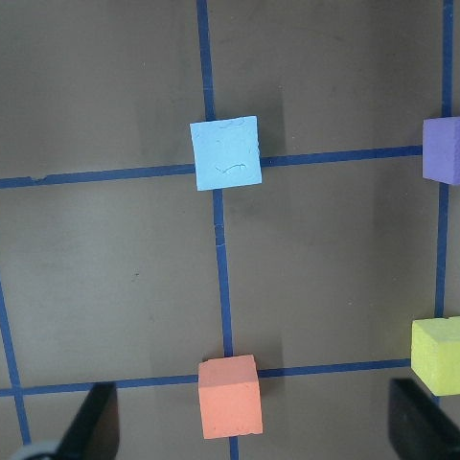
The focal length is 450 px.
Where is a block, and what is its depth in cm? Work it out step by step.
Location: (229, 392)
Edges: (225, 357), (233, 435)
Size in the image = √((233 - 225)² + (435 - 357)²) = 78 px
Real size ≈ 7.9 cm
Distance = focal length × real size / size in the image = 450 × 7.9 / 78 = 45.6 cm
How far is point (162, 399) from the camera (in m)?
0.515
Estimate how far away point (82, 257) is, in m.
0.479
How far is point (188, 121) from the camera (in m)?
0.450
